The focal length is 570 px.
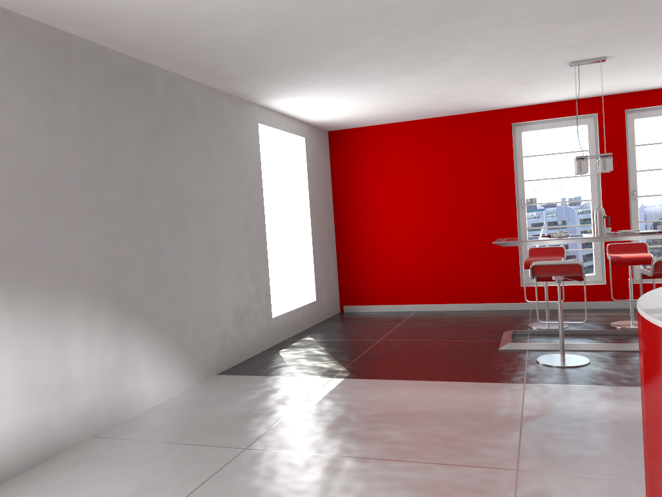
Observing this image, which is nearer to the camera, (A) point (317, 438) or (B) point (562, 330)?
(A) point (317, 438)

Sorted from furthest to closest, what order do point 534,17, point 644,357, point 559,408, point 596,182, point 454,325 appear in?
point 596,182 > point 454,325 > point 534,17 > point 559,408 > point 644,357

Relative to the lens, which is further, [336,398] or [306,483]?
[336,398]

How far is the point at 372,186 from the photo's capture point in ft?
26.3

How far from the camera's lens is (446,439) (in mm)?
3261

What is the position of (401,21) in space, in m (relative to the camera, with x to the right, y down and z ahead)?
(0.48, -1.54, 3.88)

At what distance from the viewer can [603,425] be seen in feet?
10.8

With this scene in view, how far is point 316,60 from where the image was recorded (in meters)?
4.66

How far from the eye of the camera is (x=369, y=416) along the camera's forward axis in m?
3.73

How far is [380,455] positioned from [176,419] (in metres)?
1.58

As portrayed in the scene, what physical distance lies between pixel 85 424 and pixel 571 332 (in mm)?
4494

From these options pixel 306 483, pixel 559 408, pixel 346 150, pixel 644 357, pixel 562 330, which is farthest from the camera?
pixel 346 150

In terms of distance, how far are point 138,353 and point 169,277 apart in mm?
660

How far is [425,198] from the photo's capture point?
306 inches

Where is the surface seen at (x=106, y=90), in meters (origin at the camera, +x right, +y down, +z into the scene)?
(-1.56, -1.09, 3.97)

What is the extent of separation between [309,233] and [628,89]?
4.15 m

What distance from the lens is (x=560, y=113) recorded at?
7138 millimetres

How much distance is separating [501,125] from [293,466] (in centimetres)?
567

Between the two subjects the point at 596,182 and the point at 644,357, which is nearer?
the point at 644,357

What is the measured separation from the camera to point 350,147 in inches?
319

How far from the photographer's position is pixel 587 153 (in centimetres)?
717

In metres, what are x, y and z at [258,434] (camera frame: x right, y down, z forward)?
(-0.44, 1.15, 3.54)

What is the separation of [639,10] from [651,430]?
3.21 meters
